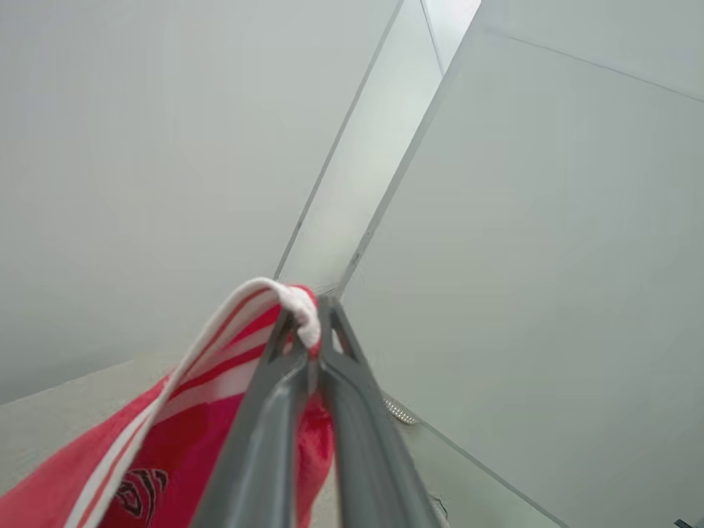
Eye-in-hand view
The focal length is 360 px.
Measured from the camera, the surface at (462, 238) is 760 millimeters away.
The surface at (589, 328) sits 684 millimeters from the camera.
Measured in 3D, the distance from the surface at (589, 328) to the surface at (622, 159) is 304 millimeters.
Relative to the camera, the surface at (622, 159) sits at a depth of 662 millimeters.
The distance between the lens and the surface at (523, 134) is 714 millimeters.
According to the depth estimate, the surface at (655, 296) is 648 millimeters from the camera.
